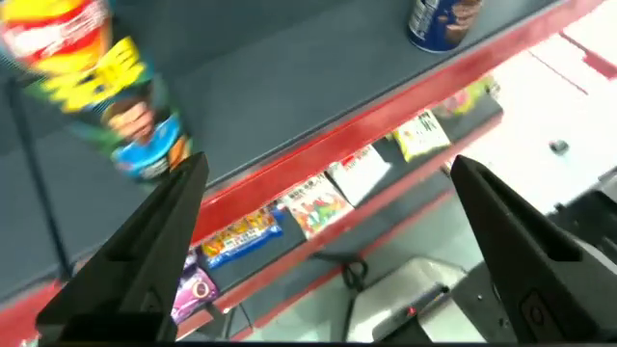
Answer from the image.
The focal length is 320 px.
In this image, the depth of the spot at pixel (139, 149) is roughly 217 millimetres.
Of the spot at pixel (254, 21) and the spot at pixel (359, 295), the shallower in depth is the spot at pixel (254, 21).
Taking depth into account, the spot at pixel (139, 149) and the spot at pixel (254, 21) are 235 millimetres apart.
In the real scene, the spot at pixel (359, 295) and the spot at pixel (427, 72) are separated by 763 millimetres, point to point.
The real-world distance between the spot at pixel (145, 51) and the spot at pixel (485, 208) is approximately 375 millimetres.
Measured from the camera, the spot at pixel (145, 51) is 348 millimetres away.
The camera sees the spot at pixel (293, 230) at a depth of 679 millimetres.
